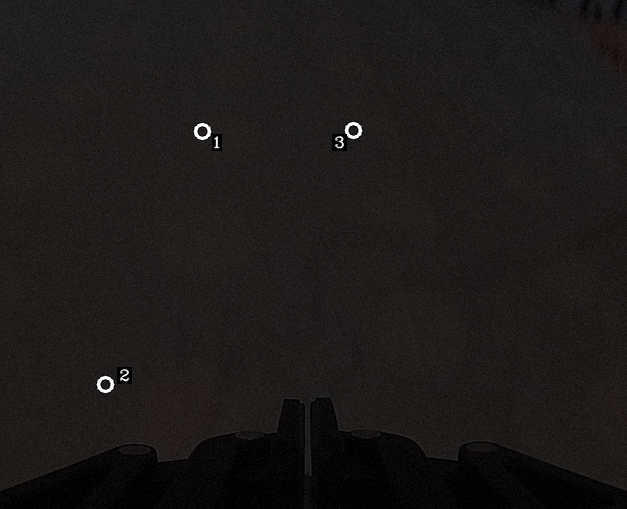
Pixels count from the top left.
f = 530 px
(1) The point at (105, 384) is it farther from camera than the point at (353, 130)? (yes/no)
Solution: no
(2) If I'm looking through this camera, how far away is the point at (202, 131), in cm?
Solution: approximately 52.6 centimeters
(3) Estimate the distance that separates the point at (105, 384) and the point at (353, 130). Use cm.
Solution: approximately 39.1 centimeters
